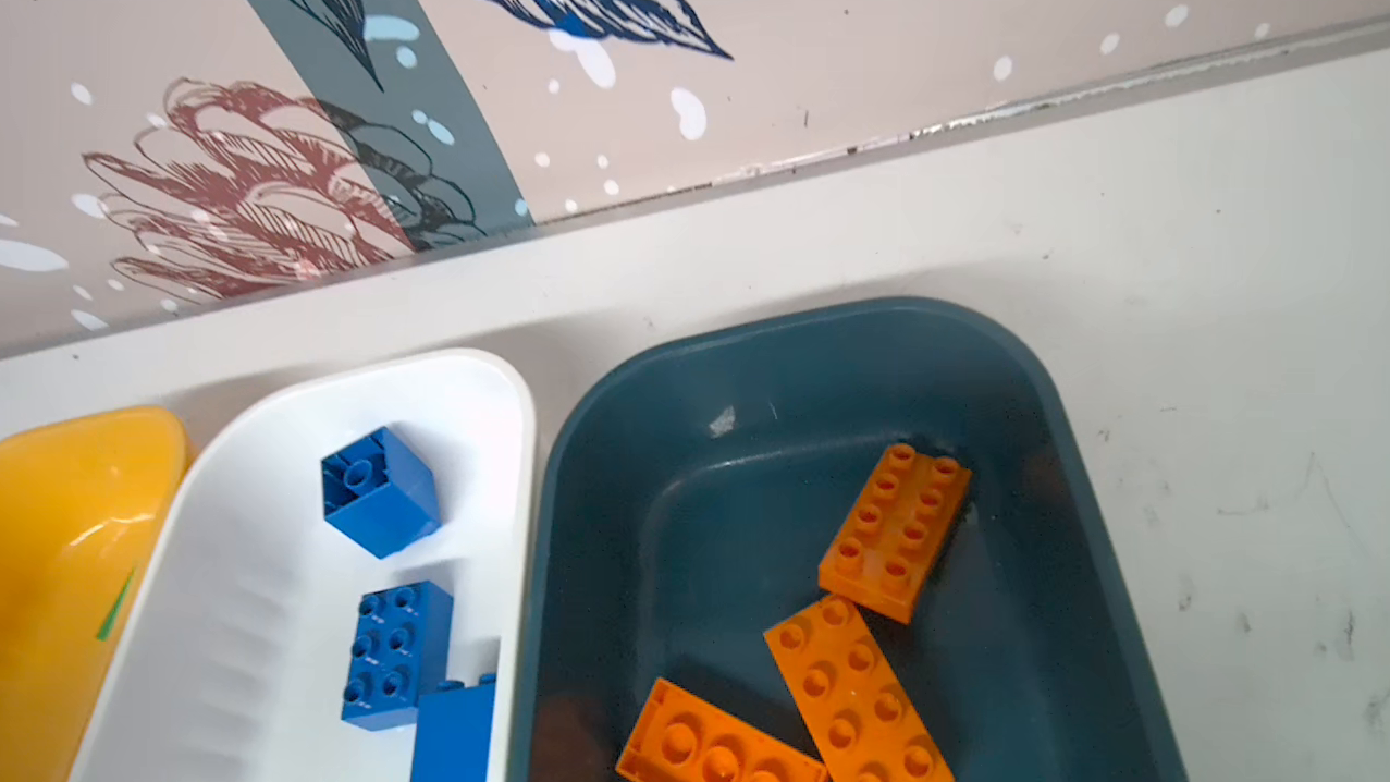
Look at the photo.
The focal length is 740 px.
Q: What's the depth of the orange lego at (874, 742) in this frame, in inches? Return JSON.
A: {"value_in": 8.7}
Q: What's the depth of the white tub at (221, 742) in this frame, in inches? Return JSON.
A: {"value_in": 11.5}
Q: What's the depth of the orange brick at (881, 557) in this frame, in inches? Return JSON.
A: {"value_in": 9.7}
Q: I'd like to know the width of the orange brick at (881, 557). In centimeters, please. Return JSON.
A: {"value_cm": 3.1}
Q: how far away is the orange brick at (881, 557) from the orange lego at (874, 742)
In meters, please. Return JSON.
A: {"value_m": 0.055}
